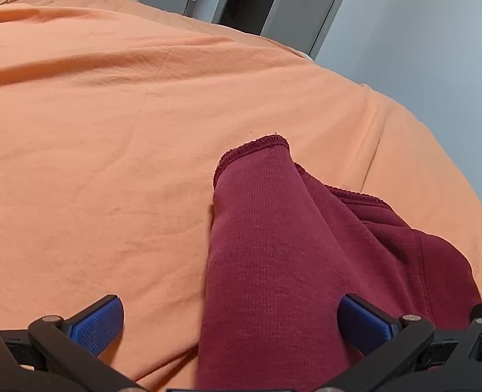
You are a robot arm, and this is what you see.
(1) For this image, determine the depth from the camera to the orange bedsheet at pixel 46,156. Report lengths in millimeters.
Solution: 223
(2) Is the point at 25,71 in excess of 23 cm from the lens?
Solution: yes
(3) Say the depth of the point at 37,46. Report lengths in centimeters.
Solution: 36.2
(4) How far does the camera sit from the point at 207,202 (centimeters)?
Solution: 24.5
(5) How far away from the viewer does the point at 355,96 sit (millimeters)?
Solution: 645
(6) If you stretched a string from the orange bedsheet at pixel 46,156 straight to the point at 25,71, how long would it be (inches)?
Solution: 6.3
